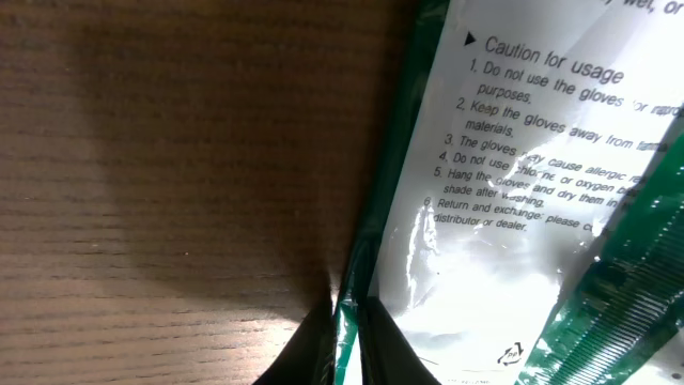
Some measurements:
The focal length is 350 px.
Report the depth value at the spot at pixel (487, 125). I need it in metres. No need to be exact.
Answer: About 0.08 m from the camera.
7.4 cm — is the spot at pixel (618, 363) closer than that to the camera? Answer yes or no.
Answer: No
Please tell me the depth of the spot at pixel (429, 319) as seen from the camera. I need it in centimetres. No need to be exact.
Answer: Roughly 10 cm from the viewpoint.
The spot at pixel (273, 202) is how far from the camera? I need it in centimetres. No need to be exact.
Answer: Close to 8 cm.
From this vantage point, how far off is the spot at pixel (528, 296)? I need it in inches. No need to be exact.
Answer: About 4 in.
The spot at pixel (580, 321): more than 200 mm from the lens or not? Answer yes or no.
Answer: No
